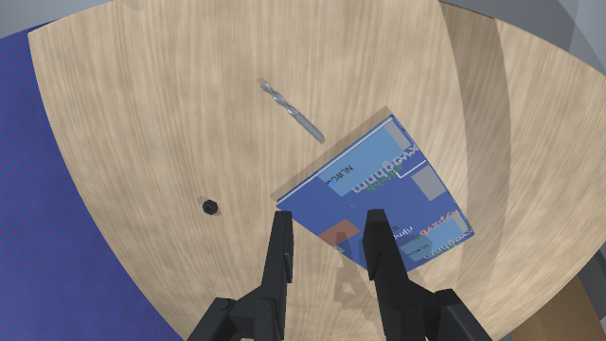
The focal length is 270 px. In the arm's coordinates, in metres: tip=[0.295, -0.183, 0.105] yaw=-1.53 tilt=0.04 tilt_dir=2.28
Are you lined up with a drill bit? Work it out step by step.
Drill bit: pixel (294, 113)
Spot straight below the gripper: (323, 118)
Offset right in the image ≈ -0.026 m
Offset up in the image ≈ 0.008 m
Image right, in the arm's axes = (cos(yaw), sin(yaw)) = (cos(-1.53), sin(-1.53)) = (0.041, -0.999)
Image up, in the arm's axes = (-sin(yaw), cos(yaw)) = (0.999, 0.041)
Move = offset right × image right + offset up × image up = -0.026 × (0.041, -0.999) + 0.008 × (0.999, 0.041) = (0.007, 0.026) m
Target = tip + move = (0.295, -0.183) + (0.007, 0.026) = (0.302, -0.157) m
Length of the move = √(0.007² + 0.026²) = 0.027 m
Lined up (within 0.02 m)? 0.027 ≥ 0.02, so no
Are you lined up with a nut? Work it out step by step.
Nut: pixel (208, 208)
Spot straight below the gripper: (323, 118)
Offset right in the image ≈ -0.135 m
Offset up in the image ≈ -0.113 m
Image right, in the arm's axes = (cos(yaw), sin(yaw)) = (cos(-1.53), sin(-1.53)) = (0.041, -0.999)
Image up, in the arm's axes = (-sin(yaw), cos(yaw)) = (0.999, 0.041)
Move = offset right × image right + offset up × image up = -0.135 × (0.041, -0.999) + (-0.113) × (0.999, 0.041) = (-0.118, 0.130) m
Target = tip + move = (0.295, -0.183) + (-0.118, 0.130) = (0.177, -0.053) m
Length of the move = √((-0.118)² + 0.130²) = 0.176 m
Lined up (within 0.02 m)? 0.176 ≥ 0.02, so no
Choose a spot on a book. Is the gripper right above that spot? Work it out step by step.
Book: pixel (377, 184)
Spot straight below the gripper: (323, 118)
Offset right in the image ≈ 0.056 m
Offset up in the image ≈ -0.067 m
Image right, in the arm's axes = (cos(yaw), sin(yaw)) = (cos(-1.53), sin(-1.53)) = (0.041, -0.999)
Image up, in the arm's axes = (-sin(yaw), cos(yaw)) = (0.999, 0.041)
Move = offset right × image right + offset up × image up = 0.056 × (0.041, -0.999) + (-0.067) × (0.999, 0.041) = (-0.065, -0.059) m
Target = tip + move = (0.295, -0.183) + (-0.065, -0.059) = (0.230, -0.242) m
Length of the move = √((-0.065)² + (-0.059)²) = 0.088 m
Lined up (within 0.02 m)? 0.088 ≥ 0.02, so no
